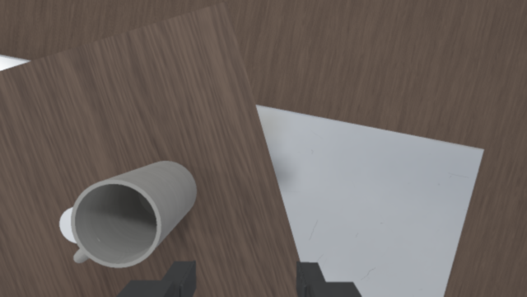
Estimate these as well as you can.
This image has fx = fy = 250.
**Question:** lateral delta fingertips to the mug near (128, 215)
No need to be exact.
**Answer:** 12 cm left.

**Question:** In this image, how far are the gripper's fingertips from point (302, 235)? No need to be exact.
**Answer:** Around 14 cm.

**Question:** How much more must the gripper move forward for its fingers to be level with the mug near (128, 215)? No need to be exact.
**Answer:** Around 9 cm.

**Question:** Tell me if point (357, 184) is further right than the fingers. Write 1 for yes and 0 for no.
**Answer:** 1

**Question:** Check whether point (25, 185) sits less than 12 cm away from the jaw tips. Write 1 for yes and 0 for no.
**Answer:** 0

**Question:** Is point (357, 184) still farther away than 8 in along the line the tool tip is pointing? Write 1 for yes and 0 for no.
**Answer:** 0

